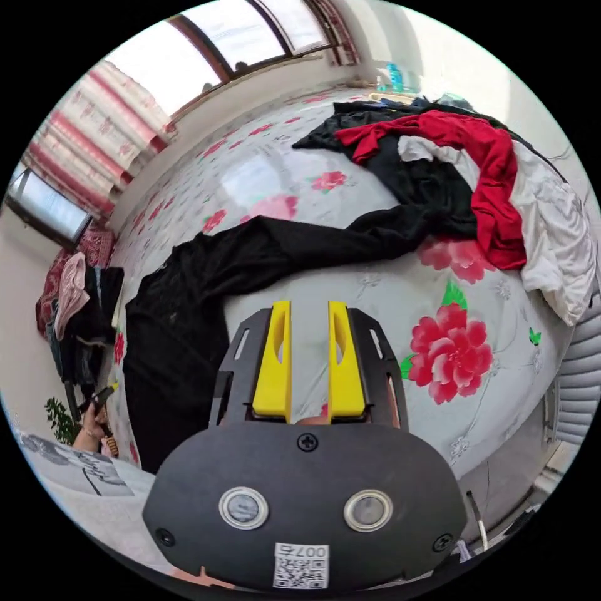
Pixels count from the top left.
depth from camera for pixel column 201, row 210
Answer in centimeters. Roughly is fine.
~67 centimeters

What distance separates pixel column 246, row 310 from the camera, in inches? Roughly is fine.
~16 inches

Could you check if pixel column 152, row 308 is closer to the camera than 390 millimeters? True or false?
False

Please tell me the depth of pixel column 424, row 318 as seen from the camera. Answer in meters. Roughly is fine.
~0.28 meters

